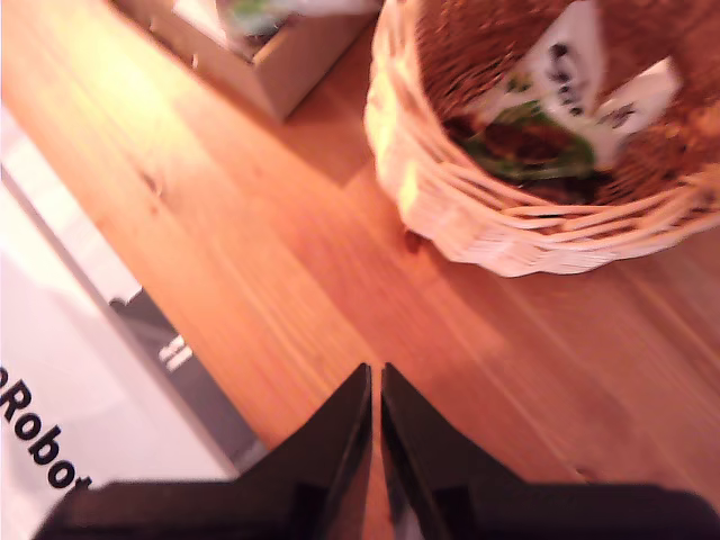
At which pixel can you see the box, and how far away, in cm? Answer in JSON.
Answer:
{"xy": [280, 52], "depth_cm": 28.4}

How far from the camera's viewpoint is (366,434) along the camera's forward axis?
0.11 metres

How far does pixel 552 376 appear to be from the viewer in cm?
30.9

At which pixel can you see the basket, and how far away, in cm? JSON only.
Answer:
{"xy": [474, 214], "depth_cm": 21.6}

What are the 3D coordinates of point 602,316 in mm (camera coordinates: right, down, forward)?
(144, 27, 313)

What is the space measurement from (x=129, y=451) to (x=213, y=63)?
0.25 meters

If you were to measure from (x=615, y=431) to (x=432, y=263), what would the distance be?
0.479ft

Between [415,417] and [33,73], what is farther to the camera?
[33,73]

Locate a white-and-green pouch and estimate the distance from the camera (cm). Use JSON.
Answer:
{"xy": [564, 100], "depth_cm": 26.5}

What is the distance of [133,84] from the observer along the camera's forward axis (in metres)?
0.36

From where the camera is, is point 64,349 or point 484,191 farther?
point 64,349

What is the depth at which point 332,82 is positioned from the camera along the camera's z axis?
1.146 ft

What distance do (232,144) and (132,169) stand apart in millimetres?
70

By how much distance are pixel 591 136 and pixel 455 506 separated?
24.1 cm

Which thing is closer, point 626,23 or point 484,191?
point 484,191

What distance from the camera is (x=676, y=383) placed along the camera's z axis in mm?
304

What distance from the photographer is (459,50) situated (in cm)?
31.1

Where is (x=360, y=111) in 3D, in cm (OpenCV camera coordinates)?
(-0.5, -10.9, 34.5)

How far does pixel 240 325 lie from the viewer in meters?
0.32

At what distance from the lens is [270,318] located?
323mm
